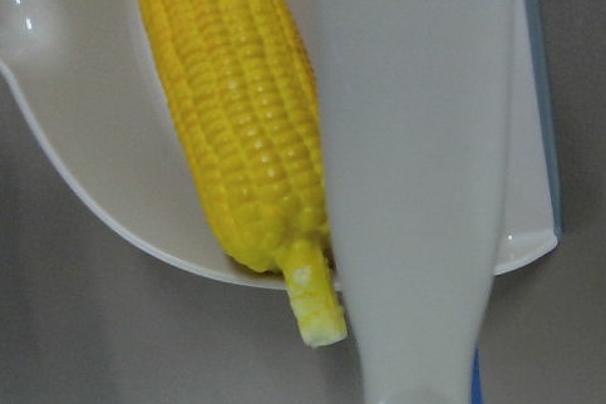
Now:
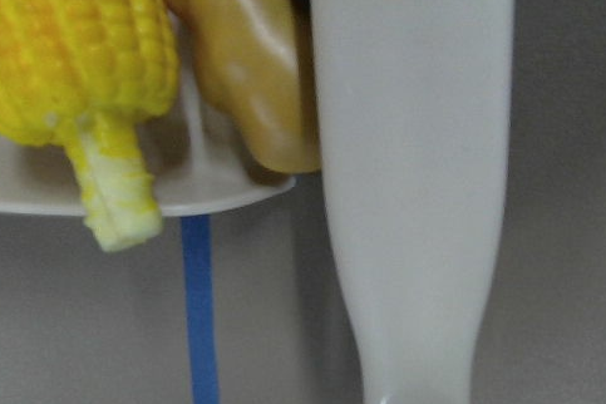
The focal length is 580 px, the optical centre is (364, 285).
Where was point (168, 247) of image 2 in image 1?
hidden
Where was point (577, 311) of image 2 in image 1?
out of view
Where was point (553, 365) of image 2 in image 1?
out of view
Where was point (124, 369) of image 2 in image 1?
out of view
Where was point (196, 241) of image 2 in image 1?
hidden
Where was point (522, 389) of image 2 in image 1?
out of view
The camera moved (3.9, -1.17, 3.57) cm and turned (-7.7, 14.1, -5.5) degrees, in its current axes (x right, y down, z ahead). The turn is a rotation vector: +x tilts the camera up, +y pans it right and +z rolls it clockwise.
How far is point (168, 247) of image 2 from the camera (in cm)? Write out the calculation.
Match in image 1: hidden, so can't triangulate
Depth by eye ≈ 20.0 cm
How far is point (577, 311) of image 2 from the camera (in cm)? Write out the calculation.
Match in image 1: out of view, so can't triangulate
Depth by eye ≈ 18.7 cm
